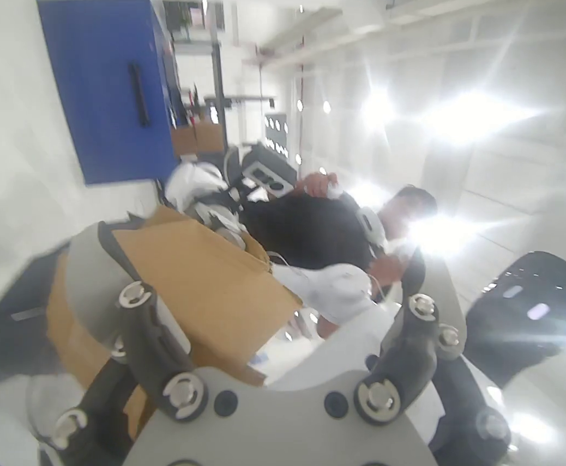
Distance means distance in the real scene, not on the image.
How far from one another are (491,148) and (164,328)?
17.689 ft

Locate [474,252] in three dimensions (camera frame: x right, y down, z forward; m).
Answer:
(3.442, 0.353, 4.606)

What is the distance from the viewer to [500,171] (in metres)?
3.986

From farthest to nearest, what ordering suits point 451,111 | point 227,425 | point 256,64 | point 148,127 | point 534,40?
point 256,64
point 451,111
point 534,40
point 148,127
point 227,425

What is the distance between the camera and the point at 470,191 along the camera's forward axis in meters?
4.459

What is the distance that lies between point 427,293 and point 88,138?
27.13 inches

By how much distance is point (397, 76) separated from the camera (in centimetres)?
502.0

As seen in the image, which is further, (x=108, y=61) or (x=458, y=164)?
(x=458, y=164)

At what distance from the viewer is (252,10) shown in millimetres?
5495

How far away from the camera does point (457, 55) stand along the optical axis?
408.0 cm

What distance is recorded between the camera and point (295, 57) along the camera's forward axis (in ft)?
21.462

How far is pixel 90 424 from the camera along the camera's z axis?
0.068 m

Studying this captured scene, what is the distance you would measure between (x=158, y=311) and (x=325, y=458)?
0.057 metres

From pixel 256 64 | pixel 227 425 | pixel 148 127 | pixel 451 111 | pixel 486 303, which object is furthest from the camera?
pixel 256 64

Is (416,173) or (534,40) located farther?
(416,173)

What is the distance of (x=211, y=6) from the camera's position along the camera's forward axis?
5240 millimetres

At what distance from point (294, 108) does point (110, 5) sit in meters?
7.484

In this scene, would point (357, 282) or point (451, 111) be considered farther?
point (451, 111)

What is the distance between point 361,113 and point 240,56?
344.1cm

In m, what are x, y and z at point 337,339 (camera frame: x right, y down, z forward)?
(0.095, 0.188, 0.462)

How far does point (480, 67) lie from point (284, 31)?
4.430m

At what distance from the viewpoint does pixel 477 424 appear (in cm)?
6.5

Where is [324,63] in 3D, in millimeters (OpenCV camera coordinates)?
(1054, -4271, 6362)
